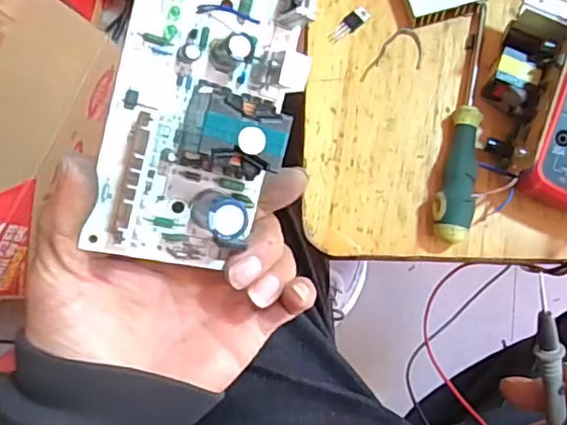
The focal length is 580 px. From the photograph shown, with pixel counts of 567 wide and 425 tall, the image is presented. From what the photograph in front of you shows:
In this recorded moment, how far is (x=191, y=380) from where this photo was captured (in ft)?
0.991

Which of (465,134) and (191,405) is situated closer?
(191,405)

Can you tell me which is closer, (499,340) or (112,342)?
(112,342)

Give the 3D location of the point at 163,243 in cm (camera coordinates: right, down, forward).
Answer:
(-5.3, 1.4, 28.3)

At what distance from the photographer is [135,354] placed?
0.299m

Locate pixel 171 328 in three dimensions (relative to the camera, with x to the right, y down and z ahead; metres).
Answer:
(-0.055, 0.060, 0.314)

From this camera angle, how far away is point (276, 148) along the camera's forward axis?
252mm

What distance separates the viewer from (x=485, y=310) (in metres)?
0.877

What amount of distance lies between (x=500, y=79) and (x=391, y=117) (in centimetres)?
7.1

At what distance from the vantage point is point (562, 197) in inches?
12.45

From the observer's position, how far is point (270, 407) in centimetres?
43.0

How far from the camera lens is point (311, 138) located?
1.216 ft

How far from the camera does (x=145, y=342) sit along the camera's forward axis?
30.3 centimetres

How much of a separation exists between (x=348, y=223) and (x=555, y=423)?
16.4 centimetres

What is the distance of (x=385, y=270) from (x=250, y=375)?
0.497m

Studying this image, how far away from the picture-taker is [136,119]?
0.272m

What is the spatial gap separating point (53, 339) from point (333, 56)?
0.226m

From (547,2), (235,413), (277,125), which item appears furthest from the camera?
(235,413)

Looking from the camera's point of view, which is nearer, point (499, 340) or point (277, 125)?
point (277, 125)

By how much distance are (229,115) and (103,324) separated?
4.55 inches

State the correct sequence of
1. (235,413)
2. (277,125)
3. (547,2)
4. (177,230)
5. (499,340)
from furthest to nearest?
(499,340)
(235,413)
(547,2)
(177,230)
(277,125)

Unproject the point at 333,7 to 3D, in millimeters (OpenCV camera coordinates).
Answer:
(34, -134, 380)

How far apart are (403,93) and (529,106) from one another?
0.081 m
